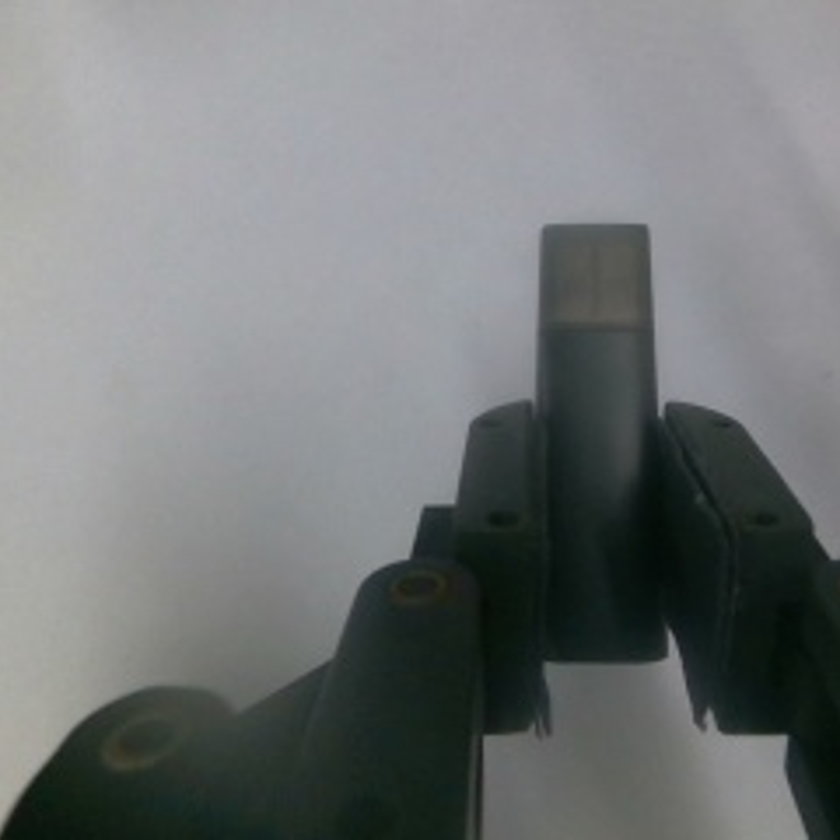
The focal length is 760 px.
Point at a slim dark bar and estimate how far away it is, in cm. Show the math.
Position in the image: (596, 337)
Endpoints: (548, 444), (653, 441)
Apparent size = √((653 - 548)² + (444 - 441)²) = 105 px
Actual size ≈ 1.3 cm
Depth = focal length × actual size / apparent size = 760 × 1.3 / 105 = 9.4 cm
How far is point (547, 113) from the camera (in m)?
0.19
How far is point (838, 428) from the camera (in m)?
0.16
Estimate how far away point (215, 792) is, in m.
0.05
